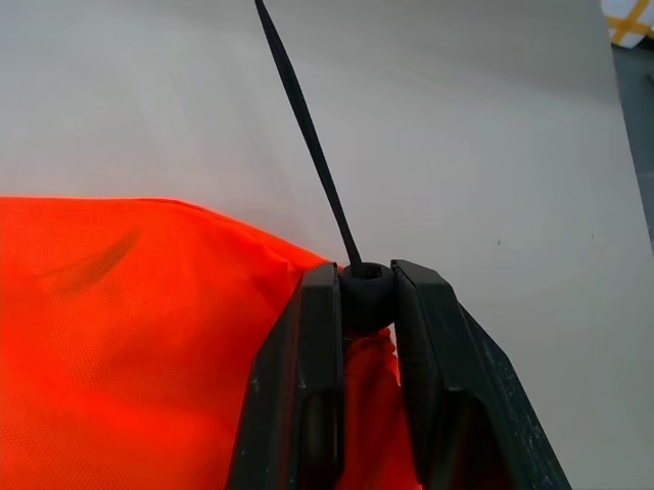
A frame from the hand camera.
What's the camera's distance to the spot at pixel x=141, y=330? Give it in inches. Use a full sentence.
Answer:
In this image, the depth of the spot at pixel x=141, y=330 is roughly 3.8 in.
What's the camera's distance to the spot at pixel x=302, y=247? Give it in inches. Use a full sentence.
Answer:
In this image, the depth of the spot at pixel x=302, y=247 is roughly 4.3 in.
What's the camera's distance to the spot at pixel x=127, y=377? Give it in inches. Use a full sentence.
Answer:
In this image, the depth of the spot at pixel x=127, y=377 is roughly 3.6 in.
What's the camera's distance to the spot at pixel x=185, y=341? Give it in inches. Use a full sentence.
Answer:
In this image, the depth of the spot at pixel x=185, y=341 is roughly 3.8 in.
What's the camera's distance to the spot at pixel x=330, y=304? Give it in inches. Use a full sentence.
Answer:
In this image, the depth of the spot at pixel x=330, y=304 is roughly 2.9 in.
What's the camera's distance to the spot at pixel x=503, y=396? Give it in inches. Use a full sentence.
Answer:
In this image, the depth of the spot at pixel x=503, y=396 is roughly 2.4 in.
